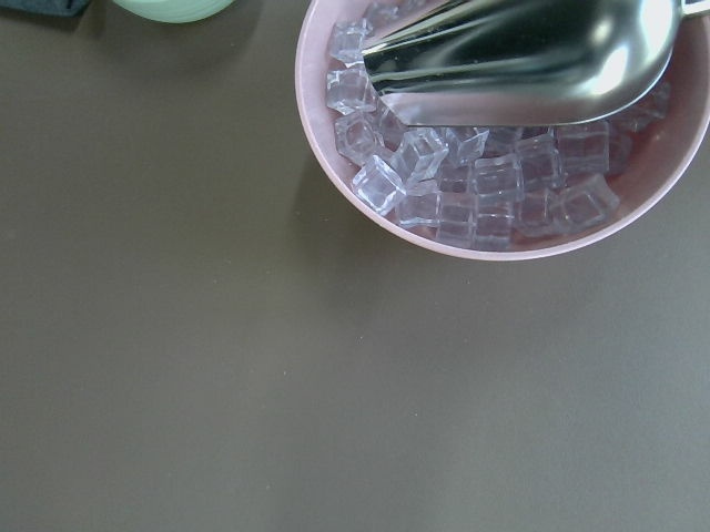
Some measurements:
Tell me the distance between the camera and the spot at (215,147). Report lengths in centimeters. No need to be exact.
37 cm.
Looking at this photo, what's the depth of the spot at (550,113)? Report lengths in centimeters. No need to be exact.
26 cm.
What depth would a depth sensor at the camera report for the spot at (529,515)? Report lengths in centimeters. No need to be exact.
30 cm.
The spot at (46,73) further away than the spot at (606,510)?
Yes.
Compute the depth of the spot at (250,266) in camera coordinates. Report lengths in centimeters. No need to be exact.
35 cm.
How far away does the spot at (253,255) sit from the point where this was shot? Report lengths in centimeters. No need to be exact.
35 cm.
